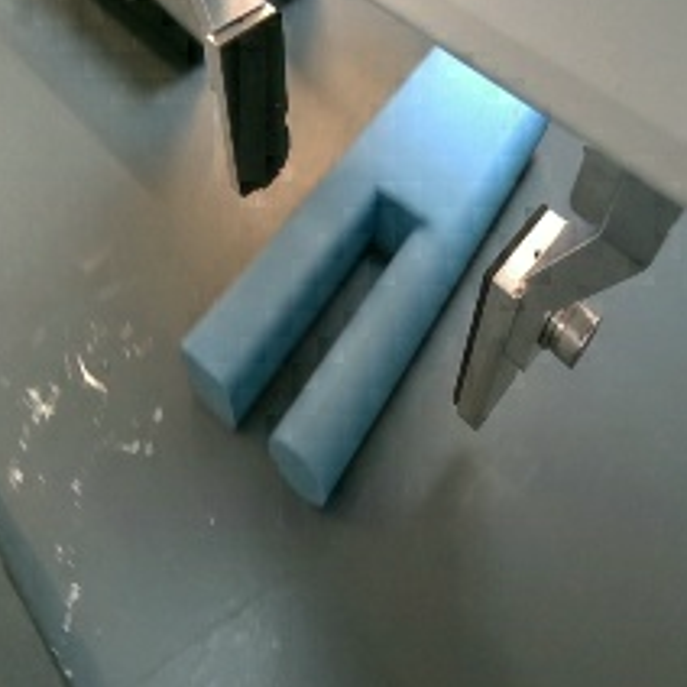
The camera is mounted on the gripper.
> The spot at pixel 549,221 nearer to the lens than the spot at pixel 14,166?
yes
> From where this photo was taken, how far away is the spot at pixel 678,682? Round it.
13cm
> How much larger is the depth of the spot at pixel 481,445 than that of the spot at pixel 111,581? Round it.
2cm
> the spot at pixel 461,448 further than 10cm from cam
yes
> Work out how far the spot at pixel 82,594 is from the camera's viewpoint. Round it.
13cm
